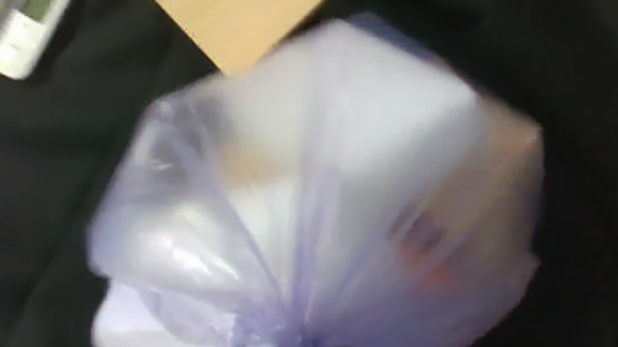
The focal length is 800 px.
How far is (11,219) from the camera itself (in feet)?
1.509

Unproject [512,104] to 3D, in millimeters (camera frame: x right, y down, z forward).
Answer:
(114, -39, 452)

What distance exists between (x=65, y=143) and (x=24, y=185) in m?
0.033

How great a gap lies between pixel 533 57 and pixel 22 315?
0.325 meters

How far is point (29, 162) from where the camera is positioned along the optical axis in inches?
18.05

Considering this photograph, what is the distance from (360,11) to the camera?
0.440m

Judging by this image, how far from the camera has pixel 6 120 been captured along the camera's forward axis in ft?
1.480

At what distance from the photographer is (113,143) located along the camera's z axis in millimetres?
456

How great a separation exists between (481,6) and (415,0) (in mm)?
36

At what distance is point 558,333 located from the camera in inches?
18.57

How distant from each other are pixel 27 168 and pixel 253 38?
0.156 metres

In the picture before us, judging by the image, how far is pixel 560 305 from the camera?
47.0cm

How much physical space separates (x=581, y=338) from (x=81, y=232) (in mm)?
294

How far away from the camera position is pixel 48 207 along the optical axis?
464 mm

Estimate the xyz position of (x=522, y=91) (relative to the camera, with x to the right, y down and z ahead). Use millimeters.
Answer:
(119, -46, 450)

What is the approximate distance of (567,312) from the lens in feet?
1.546

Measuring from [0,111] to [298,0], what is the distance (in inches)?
7.13

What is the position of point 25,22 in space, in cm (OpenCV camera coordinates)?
(-15.6, -8.3, 43.8)
